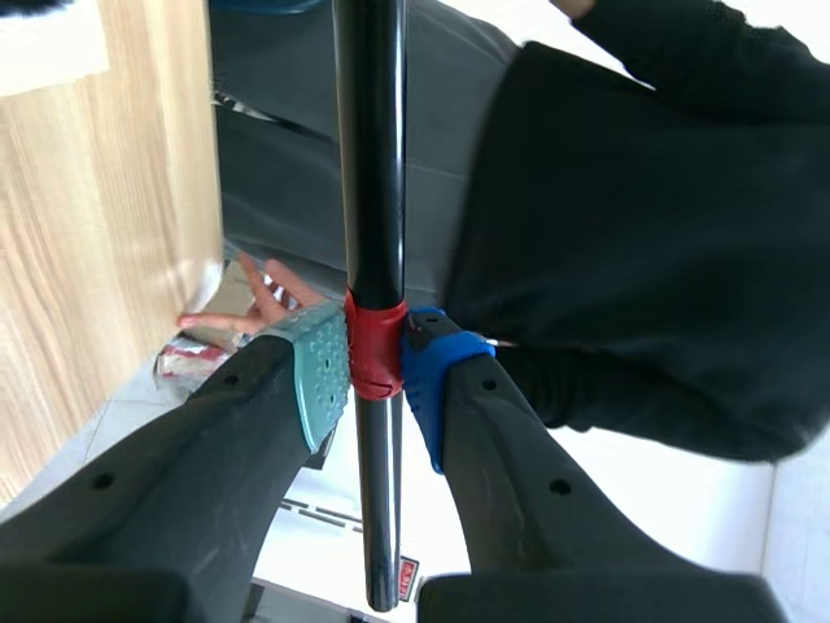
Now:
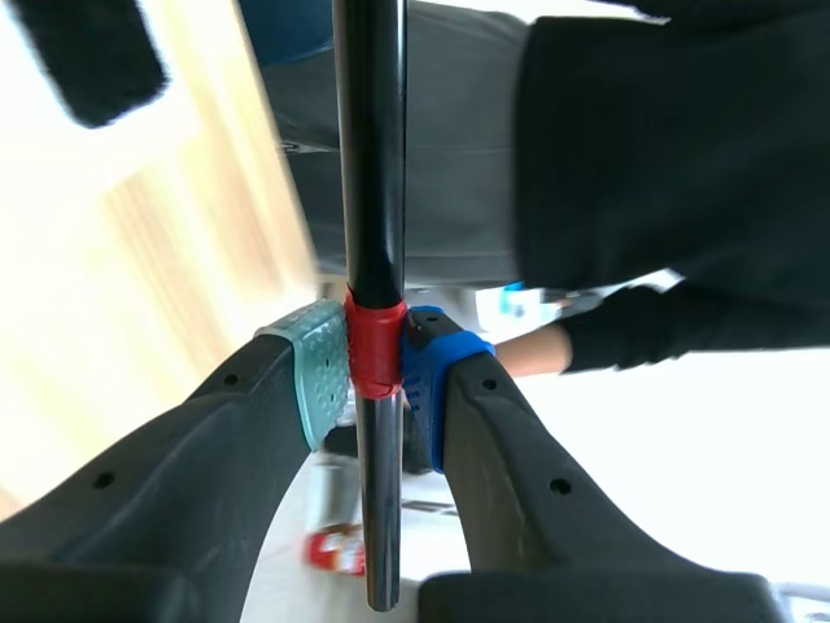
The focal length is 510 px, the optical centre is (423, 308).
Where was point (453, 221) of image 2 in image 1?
hidden
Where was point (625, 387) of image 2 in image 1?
hidden
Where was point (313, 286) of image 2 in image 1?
[215, 269]
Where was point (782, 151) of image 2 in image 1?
[723, 254]
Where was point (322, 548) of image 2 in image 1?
hidden
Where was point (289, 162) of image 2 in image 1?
[217, 121]
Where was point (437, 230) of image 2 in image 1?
hidden
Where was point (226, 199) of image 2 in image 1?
[129, 152]
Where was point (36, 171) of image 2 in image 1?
out of view
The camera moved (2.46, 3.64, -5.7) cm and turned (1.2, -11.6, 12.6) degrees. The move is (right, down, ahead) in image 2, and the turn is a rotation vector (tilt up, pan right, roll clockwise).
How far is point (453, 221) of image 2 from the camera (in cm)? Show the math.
In image 1: hidden, so can't triangulate
Depth by eye ≈ 65.6 cm
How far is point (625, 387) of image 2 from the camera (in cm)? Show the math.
In image 1: hidden, so can't triangulate
Depth by eye ≈ 211.5 cm
